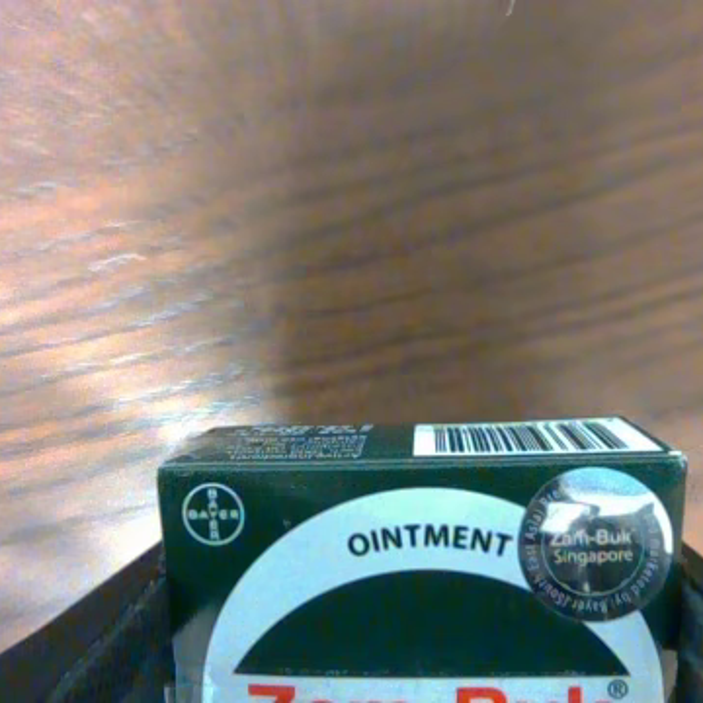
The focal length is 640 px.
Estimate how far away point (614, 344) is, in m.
0.139
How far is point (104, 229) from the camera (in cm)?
13.0
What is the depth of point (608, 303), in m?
0.138
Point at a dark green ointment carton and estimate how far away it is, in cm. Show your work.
Location: (416, 563)
Opposite edges: (166, 560), (676, 560)
Size in the image = 676 - 166 = 510 px
Real size ≈ 6.0 cm
Distance = focal length * real size / size in the image = 640 * 6.0 / 510 = 7.5 cm
